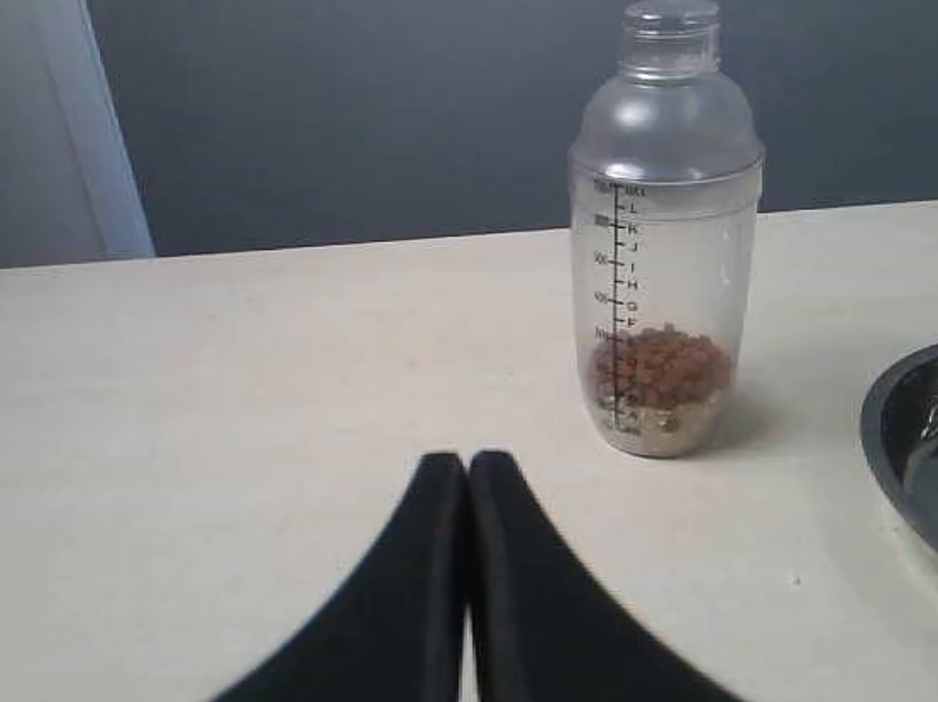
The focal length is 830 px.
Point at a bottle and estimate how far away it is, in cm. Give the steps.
Pixel: (662, 230)
Endpoints: (667, 0), (667, 457)
Size in pixels = 457 - 0 = 457 px
True size: about 22.3 cm
Depth = focal length * true size / size in pixels = 830 * 22.3 / 457 = 40.5 cm
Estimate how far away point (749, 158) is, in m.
0.37
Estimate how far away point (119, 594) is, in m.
0.38
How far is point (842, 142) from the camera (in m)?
1.00
